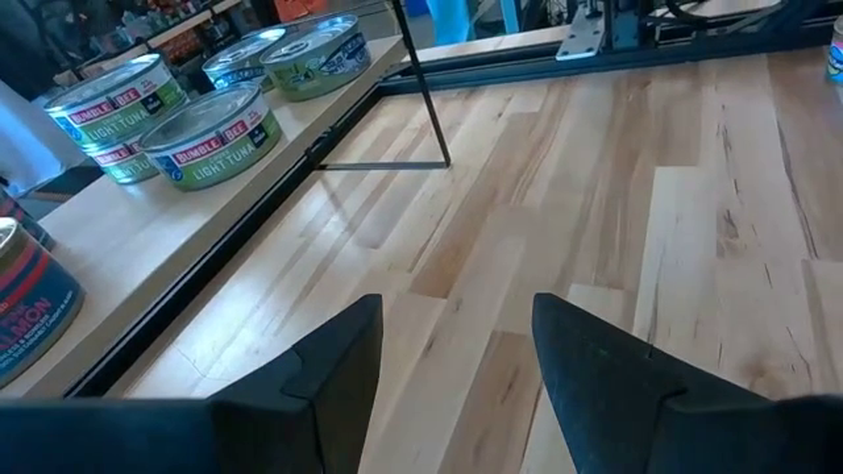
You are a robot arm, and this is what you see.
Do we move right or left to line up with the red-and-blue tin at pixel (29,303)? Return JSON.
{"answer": "left"}
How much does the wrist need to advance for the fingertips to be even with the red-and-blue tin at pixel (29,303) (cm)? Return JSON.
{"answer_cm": 6.5}
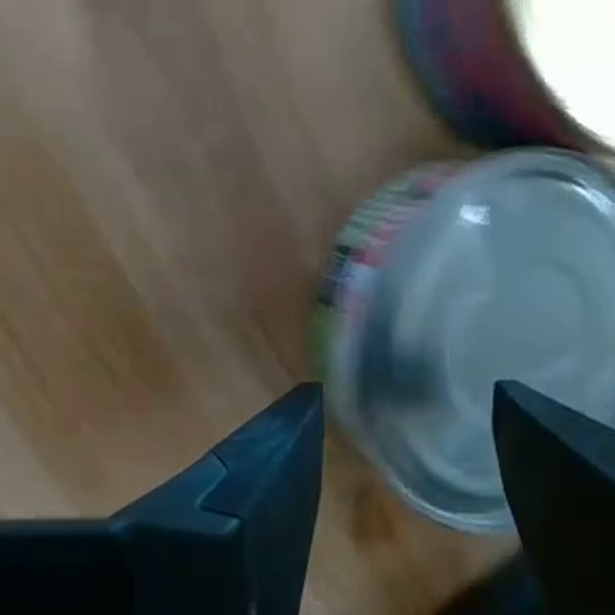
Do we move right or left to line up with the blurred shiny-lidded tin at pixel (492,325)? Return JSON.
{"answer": "right"}
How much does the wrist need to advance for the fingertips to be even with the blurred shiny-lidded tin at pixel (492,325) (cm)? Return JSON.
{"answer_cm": 1.3}
